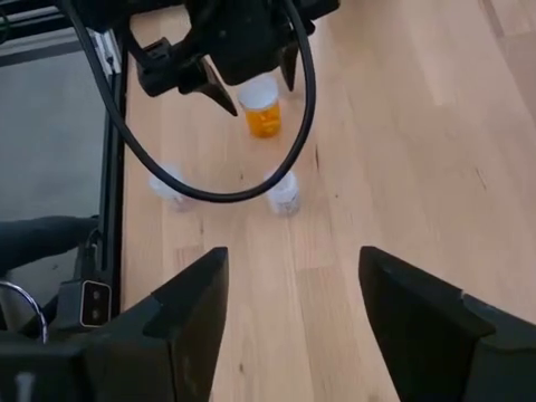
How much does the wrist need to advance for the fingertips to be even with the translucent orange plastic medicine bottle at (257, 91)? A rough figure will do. approximately 12 in
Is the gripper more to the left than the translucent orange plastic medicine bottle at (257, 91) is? no
